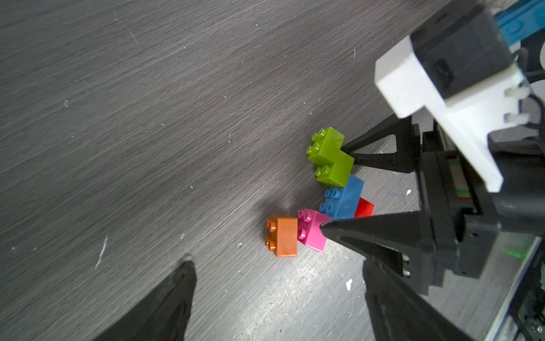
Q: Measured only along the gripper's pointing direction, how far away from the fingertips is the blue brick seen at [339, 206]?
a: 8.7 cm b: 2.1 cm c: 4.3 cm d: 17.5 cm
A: a
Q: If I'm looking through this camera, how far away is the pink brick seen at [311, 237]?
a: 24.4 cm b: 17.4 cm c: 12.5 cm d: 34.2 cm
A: b
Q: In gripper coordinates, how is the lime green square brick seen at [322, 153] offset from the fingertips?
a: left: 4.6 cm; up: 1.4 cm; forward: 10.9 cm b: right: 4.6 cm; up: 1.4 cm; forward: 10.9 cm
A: b
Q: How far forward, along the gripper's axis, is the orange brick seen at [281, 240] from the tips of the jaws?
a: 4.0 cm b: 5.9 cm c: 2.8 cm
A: b
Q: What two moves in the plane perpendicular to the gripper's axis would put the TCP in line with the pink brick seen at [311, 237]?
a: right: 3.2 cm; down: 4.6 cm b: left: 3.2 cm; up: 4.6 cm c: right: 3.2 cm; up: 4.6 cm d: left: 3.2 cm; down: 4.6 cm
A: a
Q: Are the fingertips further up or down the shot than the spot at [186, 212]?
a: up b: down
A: b
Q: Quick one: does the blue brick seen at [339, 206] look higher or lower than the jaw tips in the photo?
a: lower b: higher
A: b
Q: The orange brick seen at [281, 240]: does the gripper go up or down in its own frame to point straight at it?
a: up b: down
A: b
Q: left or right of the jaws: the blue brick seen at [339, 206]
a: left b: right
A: b
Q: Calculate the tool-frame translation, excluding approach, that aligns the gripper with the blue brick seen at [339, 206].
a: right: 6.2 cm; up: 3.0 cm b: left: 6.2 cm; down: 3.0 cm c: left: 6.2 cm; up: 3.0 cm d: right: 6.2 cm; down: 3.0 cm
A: d
